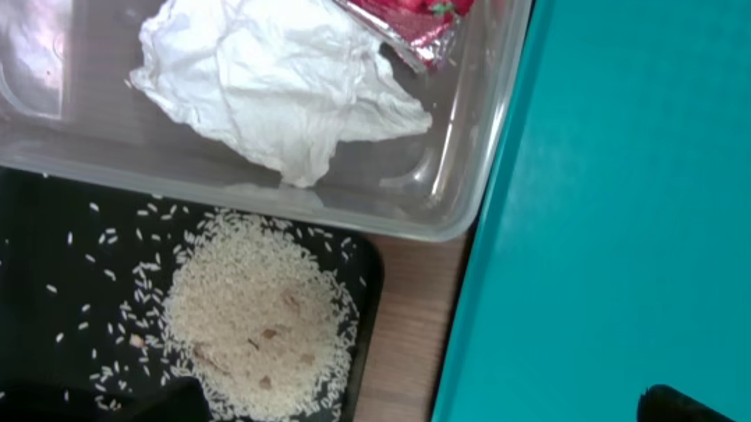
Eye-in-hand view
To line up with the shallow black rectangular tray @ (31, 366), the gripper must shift left.
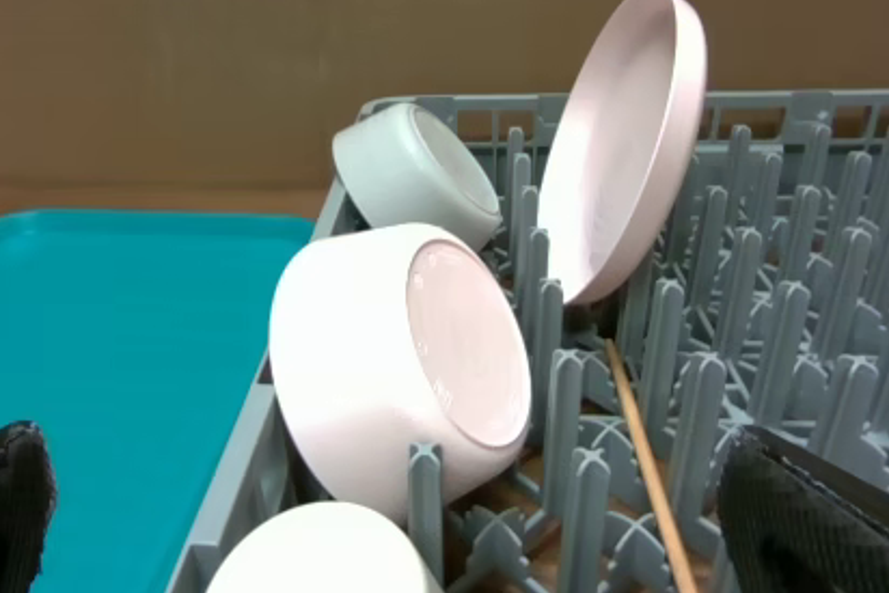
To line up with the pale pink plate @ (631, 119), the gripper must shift right.
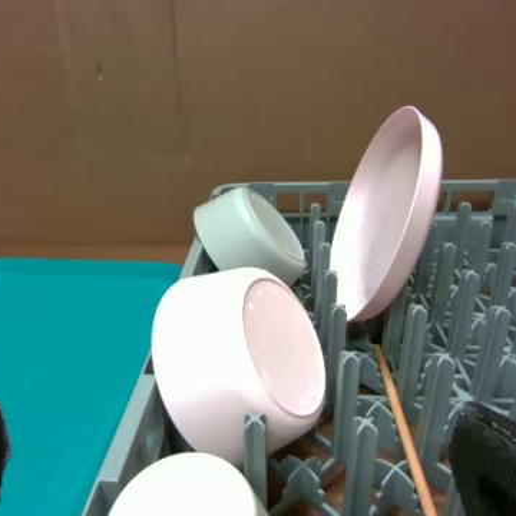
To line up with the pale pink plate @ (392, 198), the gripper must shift right.
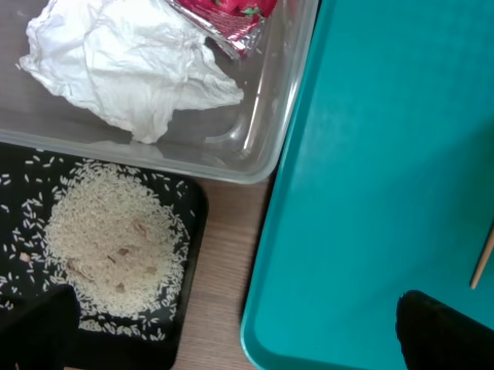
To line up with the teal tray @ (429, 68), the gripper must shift right.
